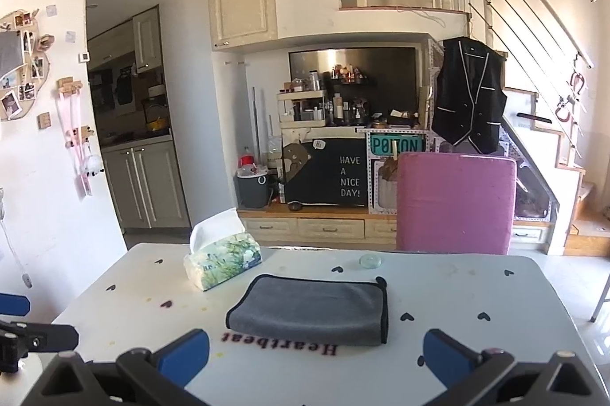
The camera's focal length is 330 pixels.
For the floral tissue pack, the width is 176 millimetres.
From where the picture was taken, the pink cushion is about 1852 millimetres away.
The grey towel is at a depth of 649 millimetres.
